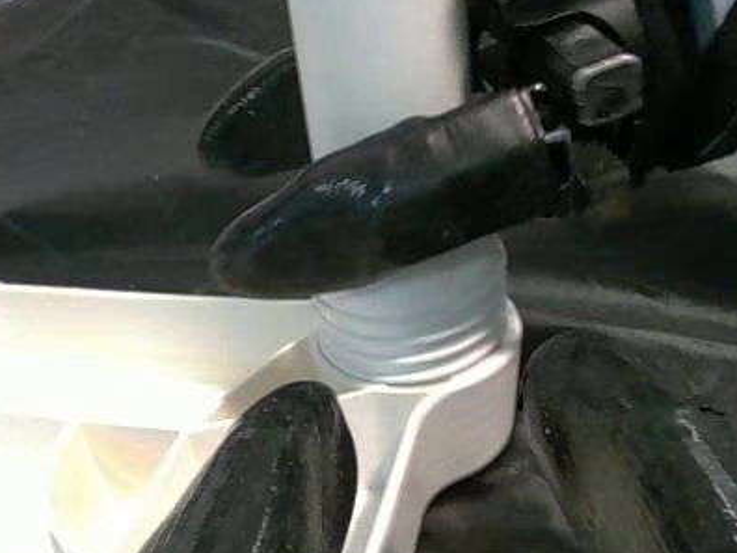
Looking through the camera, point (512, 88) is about 5.8 in away.
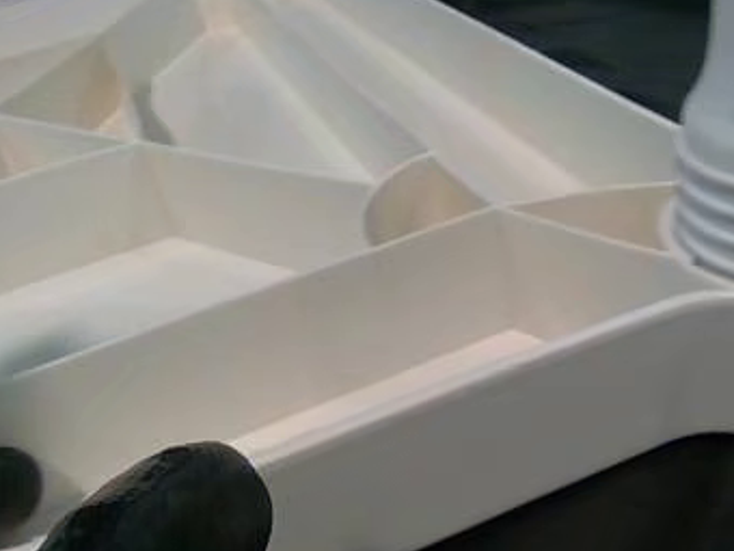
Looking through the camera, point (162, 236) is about 10.7 in away.
